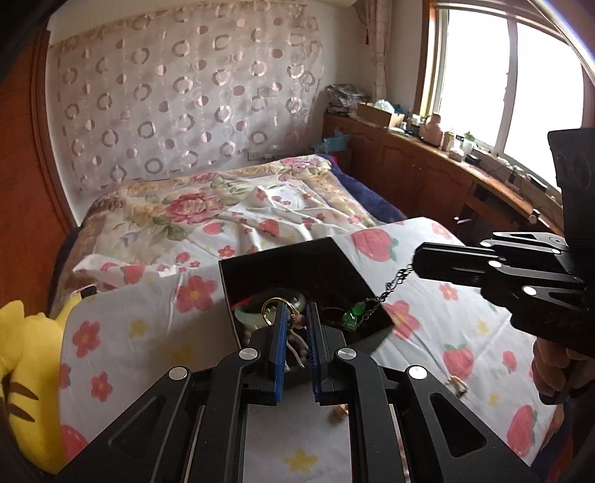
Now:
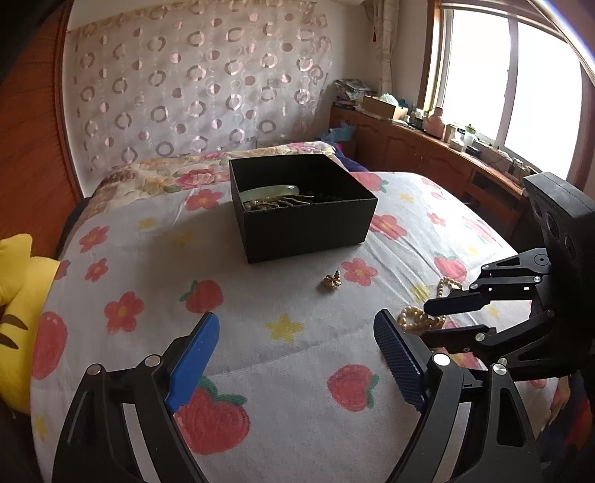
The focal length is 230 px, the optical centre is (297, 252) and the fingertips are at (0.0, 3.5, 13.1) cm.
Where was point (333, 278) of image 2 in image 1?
[343, 408]
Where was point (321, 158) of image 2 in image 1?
[327, 243]
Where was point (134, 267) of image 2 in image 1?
[137, 391]
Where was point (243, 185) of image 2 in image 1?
[235, 294]
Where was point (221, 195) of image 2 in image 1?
[214, 288]
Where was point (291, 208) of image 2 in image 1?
[301, 369]
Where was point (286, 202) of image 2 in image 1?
[293, 336]
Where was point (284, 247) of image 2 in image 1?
[293, 383]
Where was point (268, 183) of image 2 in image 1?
[266, 284]
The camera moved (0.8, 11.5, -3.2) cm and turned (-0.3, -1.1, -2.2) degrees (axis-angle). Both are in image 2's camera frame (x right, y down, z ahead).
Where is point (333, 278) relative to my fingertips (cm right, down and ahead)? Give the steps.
Match in image 1: (343, 408)
Lens distortion: too large to triangulate
Estimated depth ≈ 19.7 cm
Right of the camera = (x - centre x) * depth / focal length = (333 - 297) * 19.7 / 230 = 3.1 cm
Down from the camera = (y - centre y) * depth / focal length = (278 - 252) * 19.7 / 230 = 2.2 cm
Offset = (right, down, depth) - fingertips = (3.1, 2.2, 19.7) - (0.0, 3.5, 13.1) = (3.1, -1.3, 6.6) cm
Between the fingers? no
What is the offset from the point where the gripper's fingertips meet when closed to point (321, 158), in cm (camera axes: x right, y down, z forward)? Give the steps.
Match in image 1: (327, 243)
Lens distortion: too large to triangulate
Estimated depth ≈ 28.4 cm
Right of the camera ≈ 3.2 cm
Down from the camera ≈ -12.5 cm
Offset = (right, down, depth) - fingertips = (3.2, -12.5, 28.4) - (0.0, 3.5, 13.1) = (3.2, -16.0, 15.3) cm
Between the fingers? no
